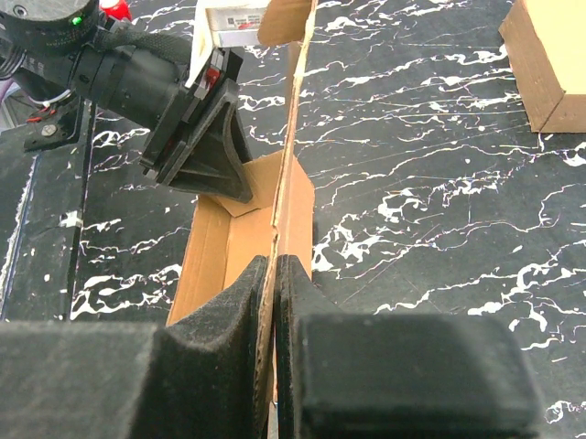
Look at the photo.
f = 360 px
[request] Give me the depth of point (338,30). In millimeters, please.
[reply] 500mm.
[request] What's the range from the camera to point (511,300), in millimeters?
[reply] 292mm.
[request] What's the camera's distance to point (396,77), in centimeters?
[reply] 44cm.
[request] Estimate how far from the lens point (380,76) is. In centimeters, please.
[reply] 44cm.
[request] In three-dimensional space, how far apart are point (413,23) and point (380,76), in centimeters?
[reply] 12cm.
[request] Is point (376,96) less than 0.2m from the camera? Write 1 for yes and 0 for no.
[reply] 0
